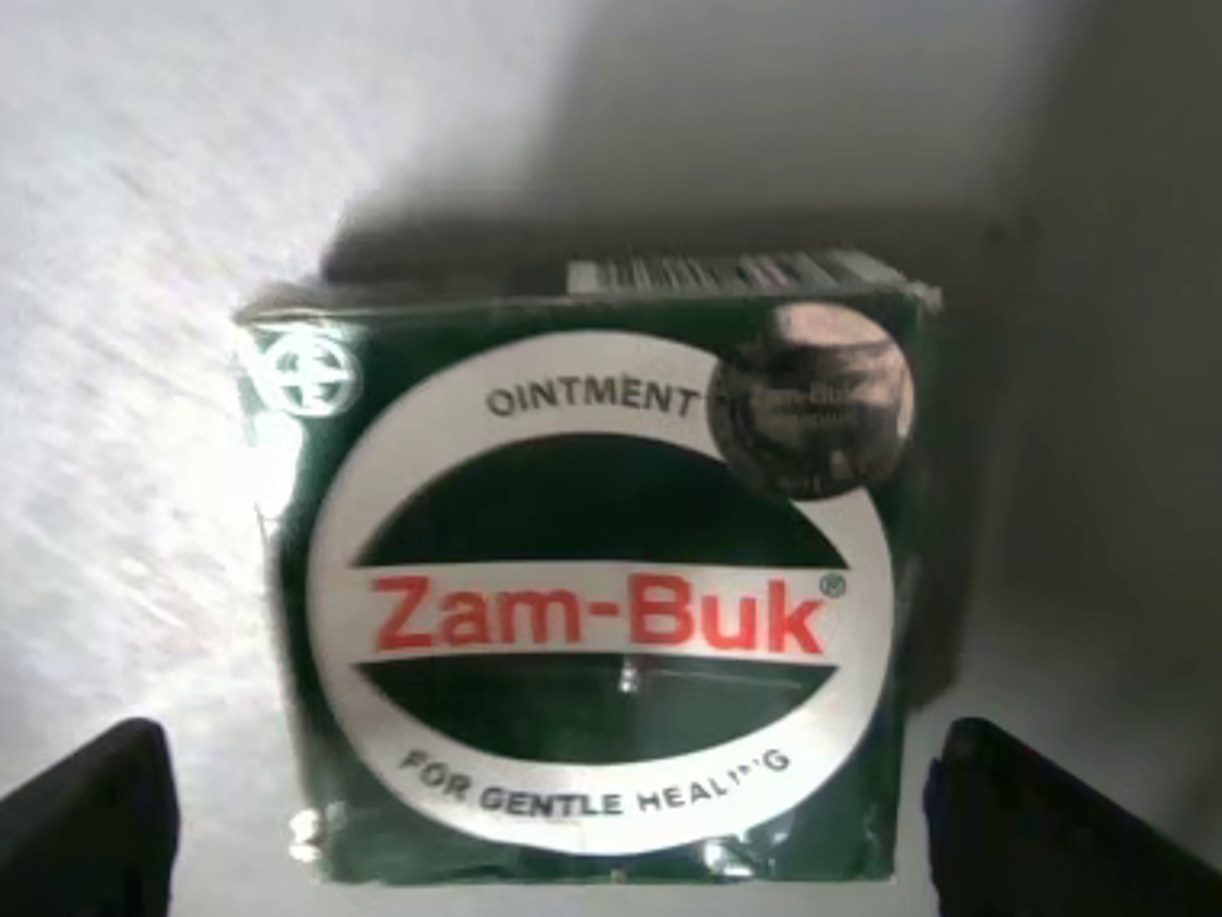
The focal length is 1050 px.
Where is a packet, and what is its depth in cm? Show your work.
Location: (586, 452)
Edge pixels: (270, 570), (916, 565)
Span in the image = √((916 - 270)² + (570 - 565)²) = 646 px
Physical span ≈ 5.8 cm
Depth = focal length · physical span / span in the image = 1050 · 5.8 / 646 = 9.4 cm
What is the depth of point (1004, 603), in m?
0.120
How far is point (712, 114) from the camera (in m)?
0.110
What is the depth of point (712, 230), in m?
0.113
